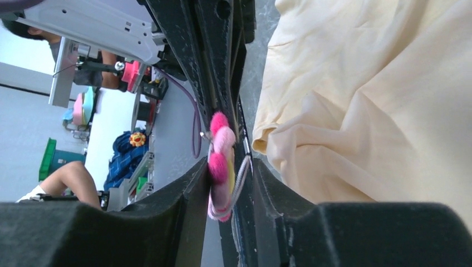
Which way is the cloth seen at (363, 125), left or right of the gripper jaws? -> Right
How far should the end effector advance along its axis to be level with the cloth seen at (363, 125)? -> Roughly 0.076m
